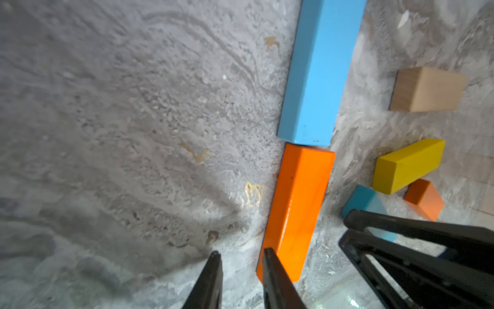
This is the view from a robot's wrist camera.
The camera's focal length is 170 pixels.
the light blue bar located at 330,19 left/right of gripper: right
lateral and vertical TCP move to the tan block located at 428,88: 5.5 inches to the right; 2.9 inches up
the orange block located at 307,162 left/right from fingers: 1.4 inches to the right
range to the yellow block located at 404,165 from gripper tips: 6.0 inches
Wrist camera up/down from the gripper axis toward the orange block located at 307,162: up
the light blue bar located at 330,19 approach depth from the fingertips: 1.3 inches
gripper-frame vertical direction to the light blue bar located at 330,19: up
